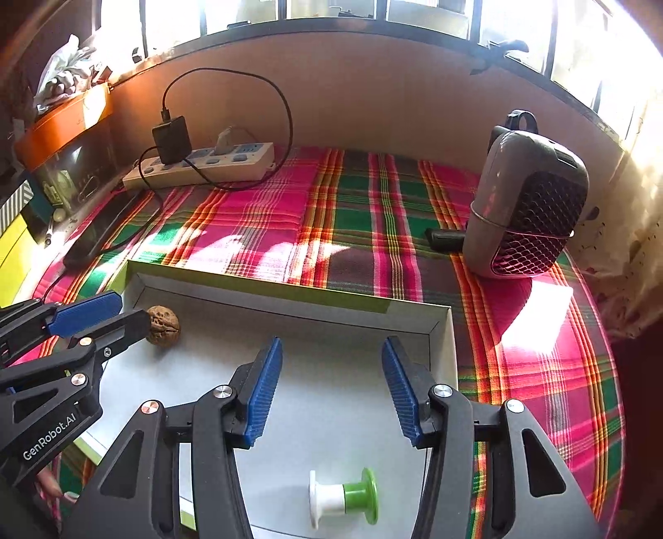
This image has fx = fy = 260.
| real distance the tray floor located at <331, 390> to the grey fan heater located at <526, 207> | 18.0 cm |
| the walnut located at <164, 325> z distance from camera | 14.1 cm |
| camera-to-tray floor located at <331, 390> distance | 14.2 cm |
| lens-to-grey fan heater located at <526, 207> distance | 13.5 cm |
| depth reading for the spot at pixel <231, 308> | 17.4 cm |
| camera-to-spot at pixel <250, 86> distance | 30.0 cm |
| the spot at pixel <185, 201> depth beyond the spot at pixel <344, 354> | 11.6 cm |
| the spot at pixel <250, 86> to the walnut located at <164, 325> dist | 36.5 cm |
